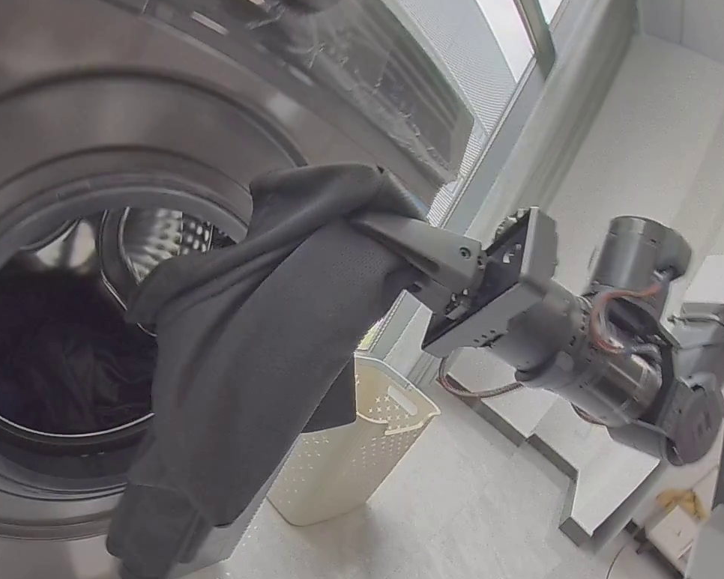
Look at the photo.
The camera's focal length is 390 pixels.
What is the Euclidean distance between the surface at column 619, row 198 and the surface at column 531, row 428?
152.6 centimeters
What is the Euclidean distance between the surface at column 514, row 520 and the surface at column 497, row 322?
157.7 centimeters
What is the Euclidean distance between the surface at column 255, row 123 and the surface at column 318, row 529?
87.4 centimeters
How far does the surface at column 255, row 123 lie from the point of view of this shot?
28.0 centimeters
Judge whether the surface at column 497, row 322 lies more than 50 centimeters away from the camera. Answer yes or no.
No
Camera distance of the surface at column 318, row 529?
80.9 centimeters
